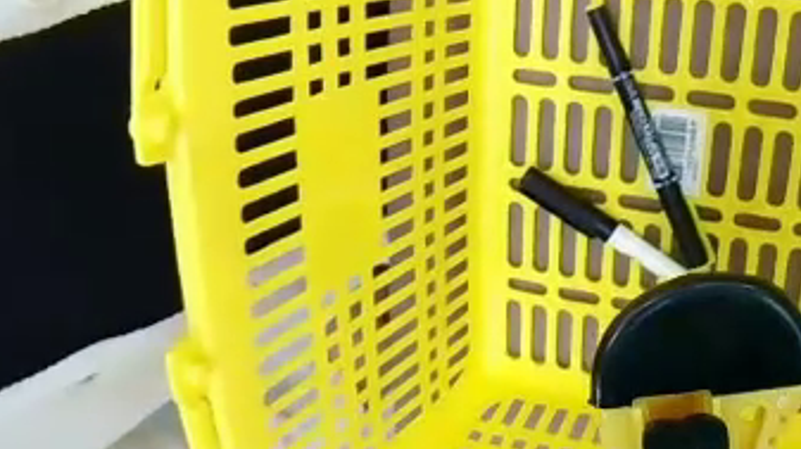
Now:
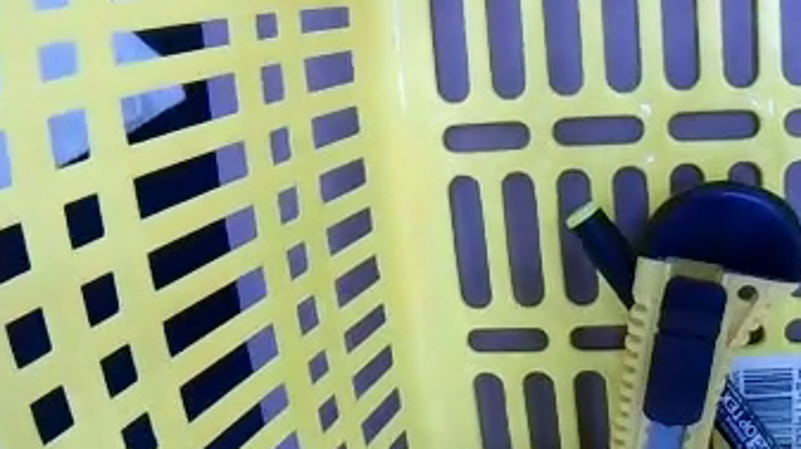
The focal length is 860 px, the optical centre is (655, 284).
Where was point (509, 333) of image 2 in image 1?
[536, 73]
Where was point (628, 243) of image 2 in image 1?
[610, 27]
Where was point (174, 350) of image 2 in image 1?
[366, 18]
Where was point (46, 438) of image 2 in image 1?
[308, 30]
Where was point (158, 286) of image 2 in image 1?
out of view
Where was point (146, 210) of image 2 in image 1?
out of view
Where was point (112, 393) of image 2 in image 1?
[338, 23]
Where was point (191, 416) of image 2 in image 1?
[365, 50]
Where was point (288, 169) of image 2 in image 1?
out of view
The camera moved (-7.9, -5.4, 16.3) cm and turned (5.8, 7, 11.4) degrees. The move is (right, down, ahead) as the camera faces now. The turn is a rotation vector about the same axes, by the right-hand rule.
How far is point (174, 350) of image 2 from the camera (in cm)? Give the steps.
In image 1: (366, 18)
Lens distortion: too large to triangulate
Depth by eye ≈ 13.0 cm
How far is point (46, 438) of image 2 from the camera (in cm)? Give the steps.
In image 1: (308, 30)
Lens distortion: too large to triangulate
Depth by eye ≈ 10.0 cm
